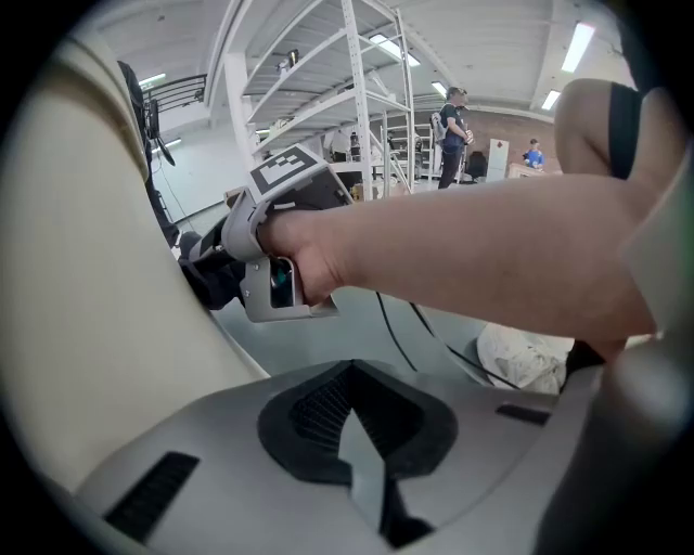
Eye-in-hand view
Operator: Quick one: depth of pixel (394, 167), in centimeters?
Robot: It's roughly 99.2 centimeters from the lens.
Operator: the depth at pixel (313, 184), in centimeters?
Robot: Depth: 13.3 centimeters.
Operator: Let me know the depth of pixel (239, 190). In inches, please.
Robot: The depth is 83.2 inches.
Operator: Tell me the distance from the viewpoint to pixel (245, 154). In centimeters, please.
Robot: Depth: 172.2 centimeters.
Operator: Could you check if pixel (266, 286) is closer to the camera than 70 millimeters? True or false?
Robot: False
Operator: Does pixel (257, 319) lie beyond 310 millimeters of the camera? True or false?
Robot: False
